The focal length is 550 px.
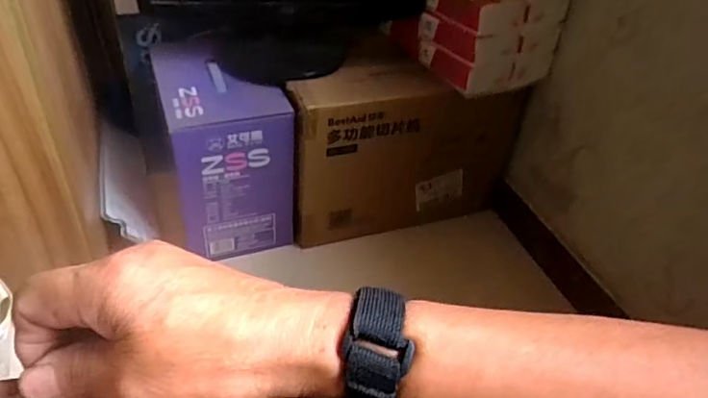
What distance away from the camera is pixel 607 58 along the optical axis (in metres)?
0.815

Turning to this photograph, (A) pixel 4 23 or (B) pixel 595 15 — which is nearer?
(A) pixel 4 23

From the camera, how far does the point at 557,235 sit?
0.950 meters

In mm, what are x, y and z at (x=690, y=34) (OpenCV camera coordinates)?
(431, -212, 701)

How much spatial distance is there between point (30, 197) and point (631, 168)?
82.1 centimetres

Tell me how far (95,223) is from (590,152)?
2.580ft

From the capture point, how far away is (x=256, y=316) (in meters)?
0.219

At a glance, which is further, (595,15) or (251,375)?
(595,15)

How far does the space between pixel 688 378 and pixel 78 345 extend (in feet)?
0.796

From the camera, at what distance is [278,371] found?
21.4 centimetres

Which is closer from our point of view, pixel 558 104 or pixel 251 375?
pixel 251 375

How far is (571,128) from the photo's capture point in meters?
0.903

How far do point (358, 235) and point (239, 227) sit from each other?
22.5 centimetres

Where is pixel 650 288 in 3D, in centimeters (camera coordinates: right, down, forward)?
(43.7, 13.2, 80.5)

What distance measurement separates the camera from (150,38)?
948 mm

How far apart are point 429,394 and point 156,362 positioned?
105 millimetres

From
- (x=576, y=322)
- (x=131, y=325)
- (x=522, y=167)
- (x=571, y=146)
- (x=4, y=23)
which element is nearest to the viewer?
(x=131, y=325)

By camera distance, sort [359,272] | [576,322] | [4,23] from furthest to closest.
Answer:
[359,272]
[4,23]
[576,322]

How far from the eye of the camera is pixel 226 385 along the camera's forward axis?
0.210 m

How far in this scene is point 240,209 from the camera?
89.3 centimetres

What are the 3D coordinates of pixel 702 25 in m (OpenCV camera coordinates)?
(0.435, -0.217, 0.682)

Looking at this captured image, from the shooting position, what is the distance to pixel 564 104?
910mm

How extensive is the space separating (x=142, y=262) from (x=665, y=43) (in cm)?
75.2
